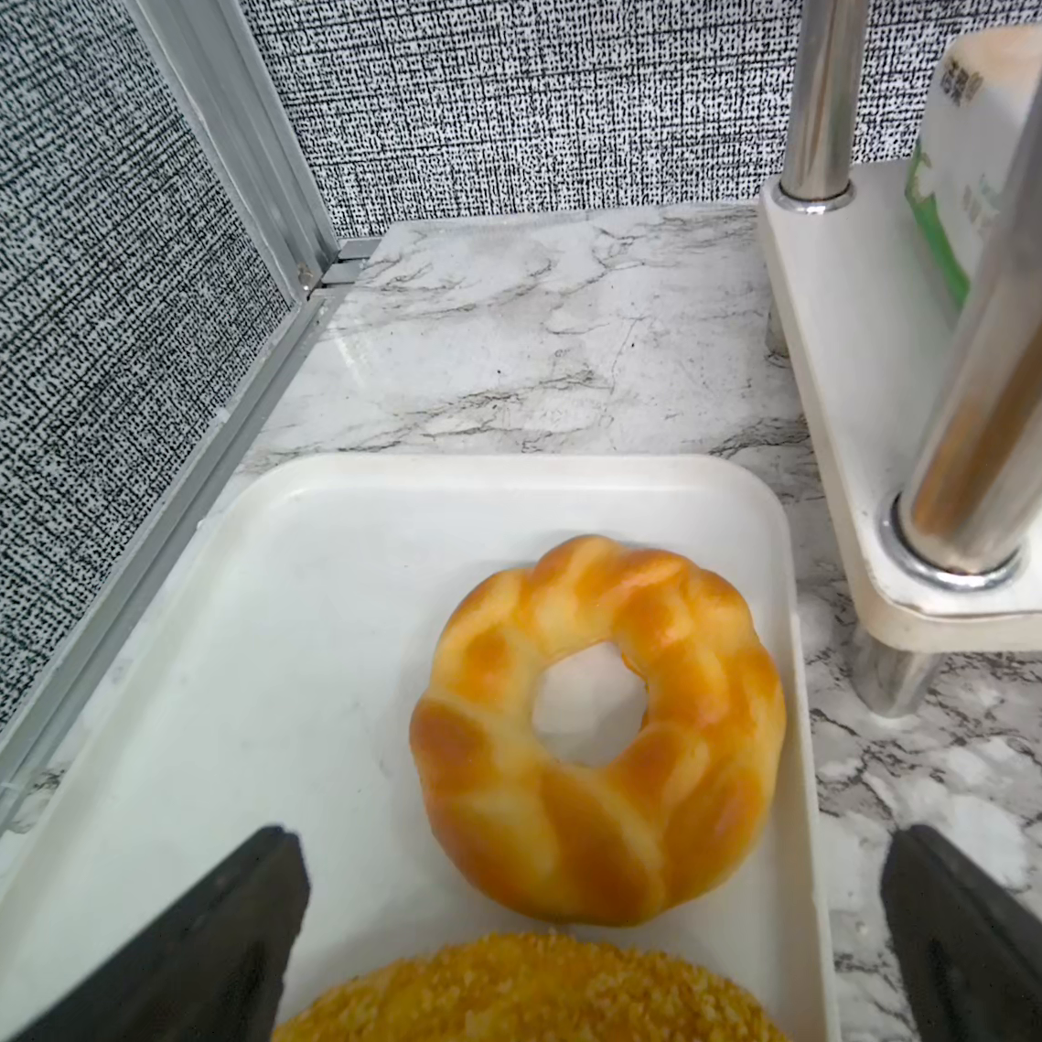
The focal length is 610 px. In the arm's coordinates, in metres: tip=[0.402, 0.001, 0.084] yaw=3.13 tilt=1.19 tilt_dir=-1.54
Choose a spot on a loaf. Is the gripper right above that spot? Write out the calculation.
Loaf: at (529, 988)
Spot straight below the gripper: (608, 922)
Offset right in the image: about -0.015 m
Offset up in the image: about -0.013 m
Image right, in the arm's axes = (cos(yaw), sin(yaw)) = (cos(3.13), sin(3.13)) = (-1.000, 0.012)
Image up, in the arm's axes = (-sin(yaw), cos(yaw)) = (-0.012, -1.000)
Move = offset right * image right + offset up * image up = -0.015 * (-1.000, 0.012) + (-0.013) * (-0.012, -1.000) = (0.015, 0.013) m
Goal = tip + move = (0.402, 0.001) + (0.015, 0.013) = (0.417, 0.014) m
Length of the move = sqrt(0.015^2 + 0.013^2) = 0.01985 m
Lined up (within 0.02 m)? 0.01985 < 0.02, so yes
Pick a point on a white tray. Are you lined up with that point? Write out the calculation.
White tray: at (302, 611)
Spot straight below the gripper: (608, 922)
Offset right in the image: about -0.111 m
Offset up in the image: about 0.097 m
Image right, in the arm's axes = (cos(yaw), sin(yaw)) = (cos(3.13), sin(3.13)) = (-1.000, 0.012)
Image up, in the arm's axes = (-sin(yaw), cos(yaw)) = (-0.012, -1.000)
Move = offset right * image right + offset up * image up = -0.111 * (-1.000, 0.012) + 0.097 * (-0.012, -1.000) = (0.110, -0.098) m
Goal = tip + move = (0.402, 0.001) + (0.110, -0.098) = (0.512, -0.097) m
Length of the move = sqrt(0.110^2 + (-0.098)^2) = 0.147 m
Lined up (within 0.02 m)? 0.147 >= 0.02, so no
